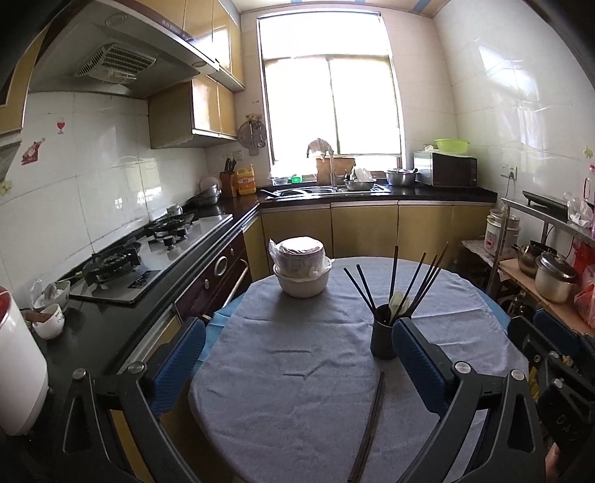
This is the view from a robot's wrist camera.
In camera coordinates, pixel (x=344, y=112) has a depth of 160.8 cm.
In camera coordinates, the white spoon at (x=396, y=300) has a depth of 44.4 cm.
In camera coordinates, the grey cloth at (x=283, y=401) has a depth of 37.2 cm.
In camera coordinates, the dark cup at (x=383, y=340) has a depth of 42.1 cm.
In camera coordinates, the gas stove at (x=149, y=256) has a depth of 64.9 cm.
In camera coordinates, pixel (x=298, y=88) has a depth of 155.1 cm.
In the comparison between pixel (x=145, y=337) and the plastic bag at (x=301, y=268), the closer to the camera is pixel (x=145, y=337).
